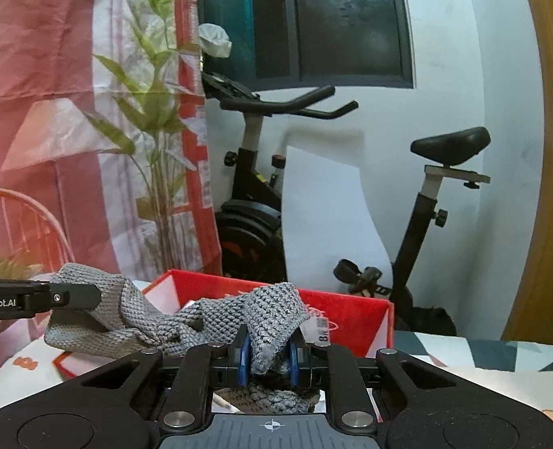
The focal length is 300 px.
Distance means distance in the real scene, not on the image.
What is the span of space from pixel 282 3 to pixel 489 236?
4.337 ft

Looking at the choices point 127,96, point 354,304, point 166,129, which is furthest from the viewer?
point 166,129

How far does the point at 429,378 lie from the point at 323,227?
0.88 metres

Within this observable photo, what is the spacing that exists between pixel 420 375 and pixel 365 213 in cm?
99.0

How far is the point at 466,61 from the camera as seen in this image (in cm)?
83.0

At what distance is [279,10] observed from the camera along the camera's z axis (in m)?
1.19

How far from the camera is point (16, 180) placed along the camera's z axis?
0.38 m

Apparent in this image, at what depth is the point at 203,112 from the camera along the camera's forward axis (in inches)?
33.70

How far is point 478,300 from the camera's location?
0.83 metres

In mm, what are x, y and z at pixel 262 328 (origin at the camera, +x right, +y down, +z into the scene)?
(-6, 42, 118)

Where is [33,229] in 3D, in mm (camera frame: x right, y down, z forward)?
(-444, -5, 427)

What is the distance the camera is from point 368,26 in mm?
1060

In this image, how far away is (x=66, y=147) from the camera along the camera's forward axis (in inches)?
18.71

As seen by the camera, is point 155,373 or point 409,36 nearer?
point 155,373

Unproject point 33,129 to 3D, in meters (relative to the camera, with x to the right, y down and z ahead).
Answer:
(-0.435, -0.191, 0.401)

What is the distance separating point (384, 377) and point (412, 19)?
1234mm

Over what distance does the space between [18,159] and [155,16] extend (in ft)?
1.69

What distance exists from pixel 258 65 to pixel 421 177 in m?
0.91

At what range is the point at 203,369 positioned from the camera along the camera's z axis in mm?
74

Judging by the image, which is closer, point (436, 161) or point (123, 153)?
point (123, 153)

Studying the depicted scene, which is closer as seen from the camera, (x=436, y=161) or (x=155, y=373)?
(x=155, y=373)

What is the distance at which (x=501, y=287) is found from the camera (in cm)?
64.4

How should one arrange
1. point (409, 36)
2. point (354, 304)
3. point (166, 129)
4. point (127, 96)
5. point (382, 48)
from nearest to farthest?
point (354, 304)
point (127, 96)
point (166, 129)
point (409, 36)
point (382, 48)
